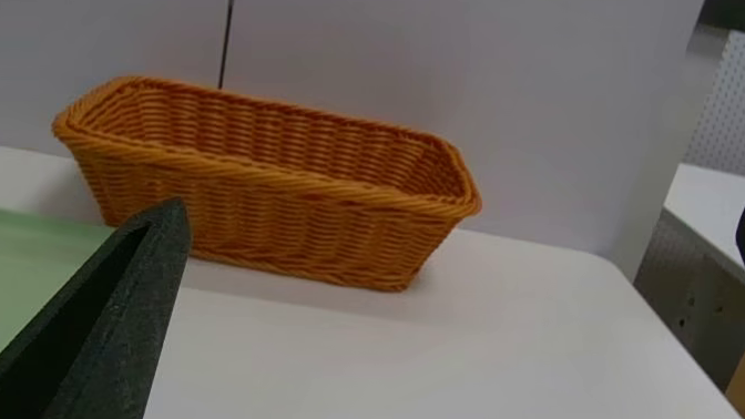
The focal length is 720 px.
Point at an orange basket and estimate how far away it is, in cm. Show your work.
Location: (327, 196)
Edges: (68, 146), (455, 222)
Size in the image = √((455 - 68)² + (222 - 146)²) = 394 px
Physical size ≈ 25.1 cm
Distance = focal length · physical size / size in the image = 720 · 25.1 / 394 = 45.9 cm
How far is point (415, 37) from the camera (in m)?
0.62
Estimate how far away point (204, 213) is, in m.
0.49
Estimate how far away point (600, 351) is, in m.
0.52
